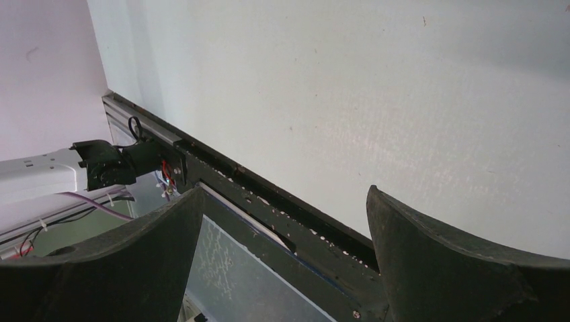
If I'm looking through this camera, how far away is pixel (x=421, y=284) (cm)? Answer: Roughly 8.9 centimeters.
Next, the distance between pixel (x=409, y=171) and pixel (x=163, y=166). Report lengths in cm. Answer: Roughly 49.3 centimeters.
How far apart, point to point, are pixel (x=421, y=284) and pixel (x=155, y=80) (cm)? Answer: Roughly 55.2 centimeters.
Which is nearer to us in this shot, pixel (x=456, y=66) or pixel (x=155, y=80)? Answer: Pixel (x=456, y=66).
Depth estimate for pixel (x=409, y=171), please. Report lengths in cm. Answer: Roughly 25.2 centimeters.
